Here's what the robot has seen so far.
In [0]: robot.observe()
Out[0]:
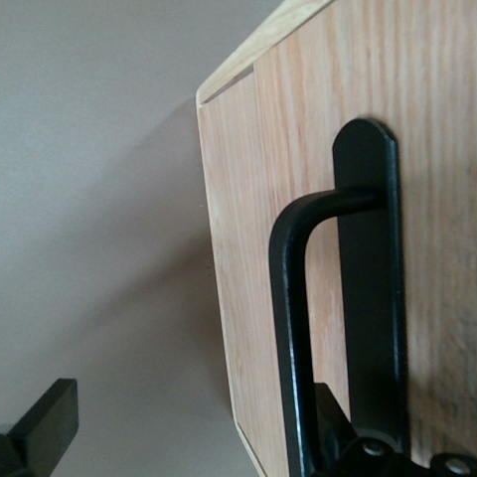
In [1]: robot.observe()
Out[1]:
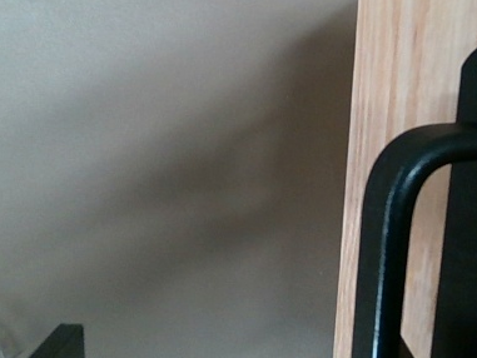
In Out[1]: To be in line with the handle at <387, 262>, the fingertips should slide 4 centimeters to the right.
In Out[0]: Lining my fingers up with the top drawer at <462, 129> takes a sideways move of 7 centimeters to the right.
